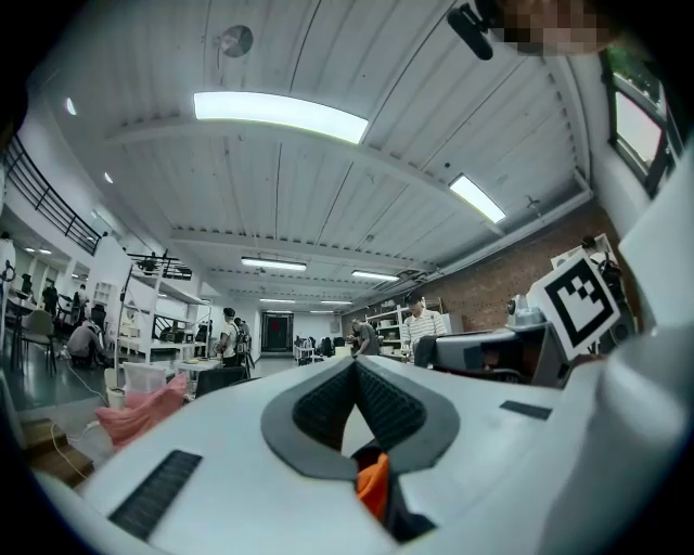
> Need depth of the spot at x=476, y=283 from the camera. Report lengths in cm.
301.8 cm
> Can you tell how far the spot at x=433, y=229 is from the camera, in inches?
103.1 in
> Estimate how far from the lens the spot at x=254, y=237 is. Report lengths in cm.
257.2 cm
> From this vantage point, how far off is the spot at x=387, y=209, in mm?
2210 mm
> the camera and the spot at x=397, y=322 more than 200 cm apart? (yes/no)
yes
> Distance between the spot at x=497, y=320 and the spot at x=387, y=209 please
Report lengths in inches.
118.5 in
